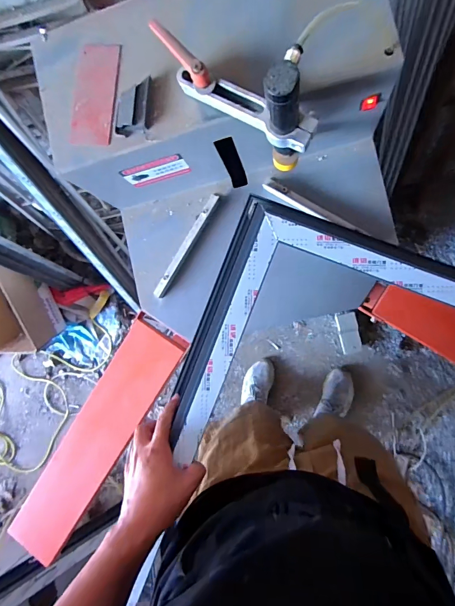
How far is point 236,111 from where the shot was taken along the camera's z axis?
47.7cm

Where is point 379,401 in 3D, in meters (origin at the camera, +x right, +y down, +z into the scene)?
(0.582, 0.378, 1.383)

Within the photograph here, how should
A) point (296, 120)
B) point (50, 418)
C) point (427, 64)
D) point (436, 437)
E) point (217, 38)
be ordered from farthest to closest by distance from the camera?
point (50, 418), point (436, 437), point (427, 64), point (217, 38), point (296, 120)

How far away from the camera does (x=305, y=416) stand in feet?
4.65

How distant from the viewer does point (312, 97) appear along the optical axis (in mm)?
538

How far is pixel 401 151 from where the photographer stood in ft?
3.38

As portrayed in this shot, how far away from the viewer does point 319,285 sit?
55.04 inches

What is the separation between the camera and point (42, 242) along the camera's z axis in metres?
1.60

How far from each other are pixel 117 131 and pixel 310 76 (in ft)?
0.93

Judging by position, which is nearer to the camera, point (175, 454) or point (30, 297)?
point (175, 454)

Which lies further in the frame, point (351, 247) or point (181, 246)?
point (181, 246)

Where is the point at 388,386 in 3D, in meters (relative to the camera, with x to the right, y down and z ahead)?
(0.613, 0.319, 1.376)

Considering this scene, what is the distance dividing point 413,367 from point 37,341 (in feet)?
4.91

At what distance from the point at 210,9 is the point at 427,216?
3.715 feet

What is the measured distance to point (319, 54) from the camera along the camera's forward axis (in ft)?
1.58

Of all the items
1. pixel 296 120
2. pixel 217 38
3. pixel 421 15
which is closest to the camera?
pixel 296 120

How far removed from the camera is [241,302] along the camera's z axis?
524mm

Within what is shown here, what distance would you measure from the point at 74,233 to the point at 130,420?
68.2 centimetres

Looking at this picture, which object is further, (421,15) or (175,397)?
(421,15)

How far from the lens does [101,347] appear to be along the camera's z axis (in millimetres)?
1584

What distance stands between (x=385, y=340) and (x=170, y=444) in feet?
3.58

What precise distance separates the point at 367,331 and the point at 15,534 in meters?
1.22

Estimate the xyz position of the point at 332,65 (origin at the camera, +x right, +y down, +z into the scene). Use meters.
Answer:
(0.141, -0.320, 0.487)
